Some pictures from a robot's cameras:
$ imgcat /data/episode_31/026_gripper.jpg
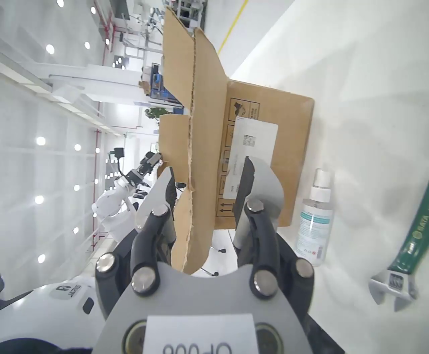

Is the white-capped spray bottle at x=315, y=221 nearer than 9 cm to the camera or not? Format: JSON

{"answer": false}

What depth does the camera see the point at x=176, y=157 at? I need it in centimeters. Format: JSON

{"answer_cm": 55.1}

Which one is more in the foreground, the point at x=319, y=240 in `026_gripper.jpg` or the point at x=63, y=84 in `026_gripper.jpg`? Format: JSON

{"answer": "point at x=319, y=240 in `026_gripper.jpg`"}

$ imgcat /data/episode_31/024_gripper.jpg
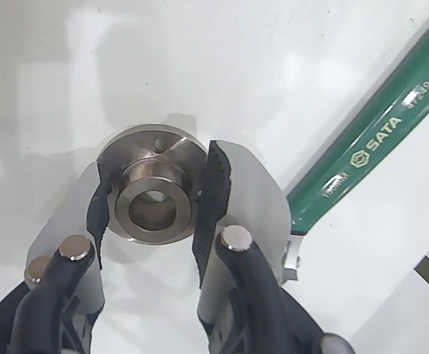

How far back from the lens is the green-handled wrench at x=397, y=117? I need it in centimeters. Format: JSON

{"answer_cm": 13.0}

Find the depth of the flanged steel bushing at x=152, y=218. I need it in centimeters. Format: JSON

{"answer_cm": 12.0}

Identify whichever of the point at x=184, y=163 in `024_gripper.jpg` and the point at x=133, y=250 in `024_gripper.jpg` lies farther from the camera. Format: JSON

{"answer": "point at x=133, y=250 in `024_gripper.jpg`"}

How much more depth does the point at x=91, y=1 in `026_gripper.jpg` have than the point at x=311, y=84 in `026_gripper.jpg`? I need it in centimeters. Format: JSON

{"answer_cm": 482.8}

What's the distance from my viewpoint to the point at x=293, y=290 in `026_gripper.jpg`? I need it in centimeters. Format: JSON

{"answer_cm": 5.8}

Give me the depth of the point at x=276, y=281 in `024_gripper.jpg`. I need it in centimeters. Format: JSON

{"answer_cm": 7.9}

